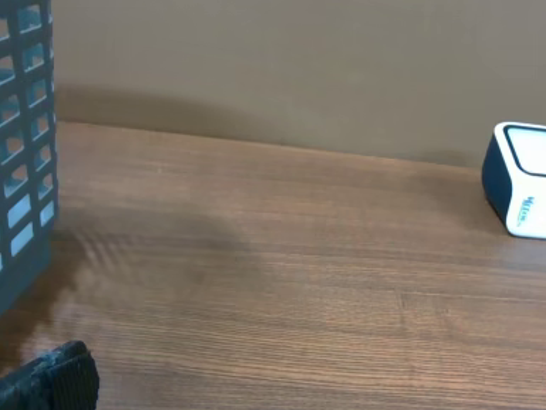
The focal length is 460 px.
Could you tell me how far to the left or right the white barcode scanner is from the fingers? Give it in centimetres. A rough figure will do. Return JSON. Positive means right.
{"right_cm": 21}
How far in front of the end effector tip, along its axis, is the white barcode scanner? Give it in centimetres. A rough figure will do. Return JSON.
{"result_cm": 36}
